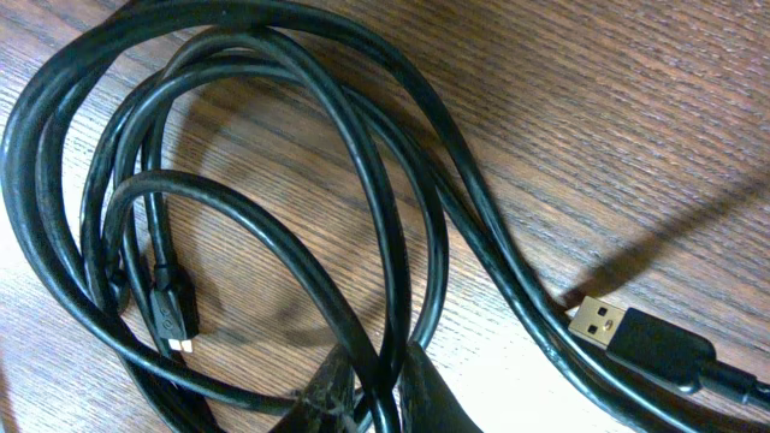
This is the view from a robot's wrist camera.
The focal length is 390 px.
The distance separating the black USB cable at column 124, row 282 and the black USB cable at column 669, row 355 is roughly 164 mm.
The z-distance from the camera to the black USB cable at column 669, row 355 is 95 mm.
